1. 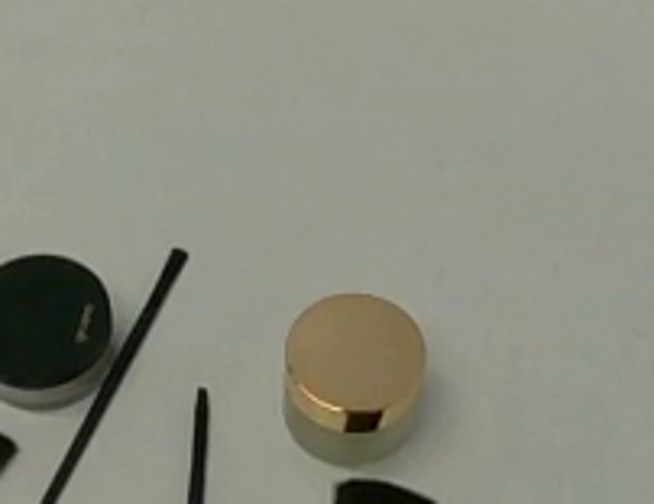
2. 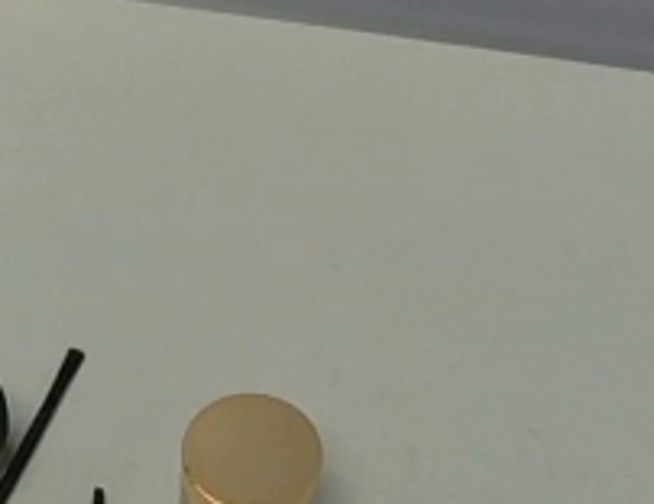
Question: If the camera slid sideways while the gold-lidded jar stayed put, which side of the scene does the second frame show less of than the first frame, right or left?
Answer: Left.

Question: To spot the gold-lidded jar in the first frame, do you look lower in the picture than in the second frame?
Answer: No.

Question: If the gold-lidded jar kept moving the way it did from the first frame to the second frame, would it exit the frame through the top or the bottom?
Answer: The bottom.

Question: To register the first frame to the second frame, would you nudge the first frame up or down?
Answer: Down.

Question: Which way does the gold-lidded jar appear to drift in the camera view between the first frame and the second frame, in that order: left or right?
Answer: Left.

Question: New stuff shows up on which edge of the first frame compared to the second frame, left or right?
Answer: Left.

